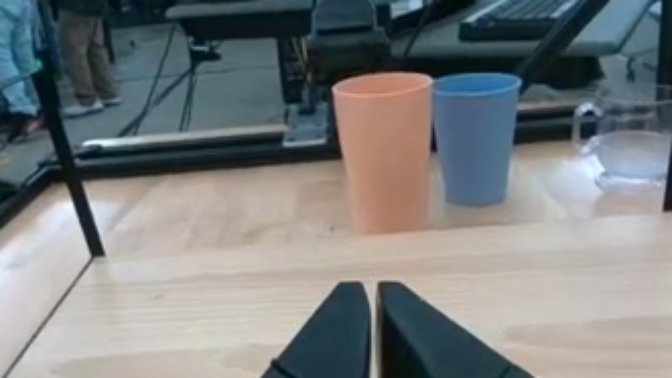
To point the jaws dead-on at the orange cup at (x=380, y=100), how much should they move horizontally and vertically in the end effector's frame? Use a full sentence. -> The alignment correction needed for the orange cup at (x=380, y=100) in the gripper frame is 4 cm right and 4 cm down.
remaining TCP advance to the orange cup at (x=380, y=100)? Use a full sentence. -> For the fingertips to be even with the orange cup at (x=380, y=100), the arm must advance 39 cm.
